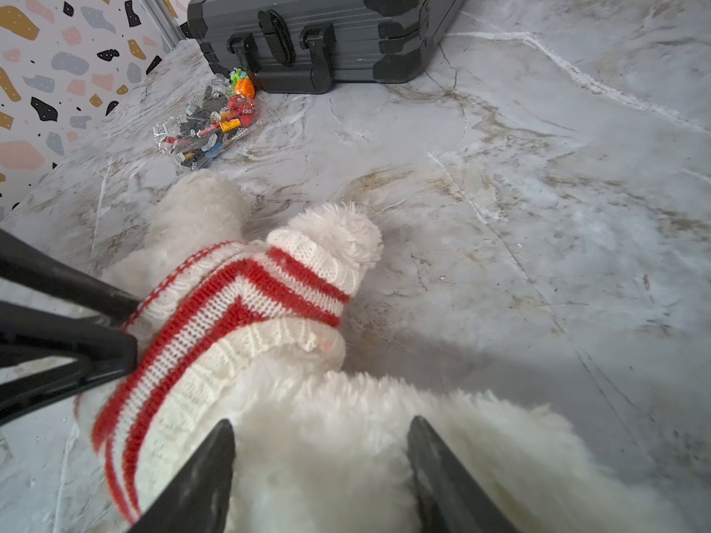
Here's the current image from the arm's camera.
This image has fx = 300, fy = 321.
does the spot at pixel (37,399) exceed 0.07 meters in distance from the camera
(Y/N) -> Y
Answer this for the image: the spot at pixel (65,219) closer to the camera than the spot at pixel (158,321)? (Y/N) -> N
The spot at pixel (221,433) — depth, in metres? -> approximately 0.082 meters
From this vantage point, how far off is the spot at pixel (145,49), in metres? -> approximately 0.624 meters
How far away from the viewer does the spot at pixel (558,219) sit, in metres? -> approximately 0.215 meters
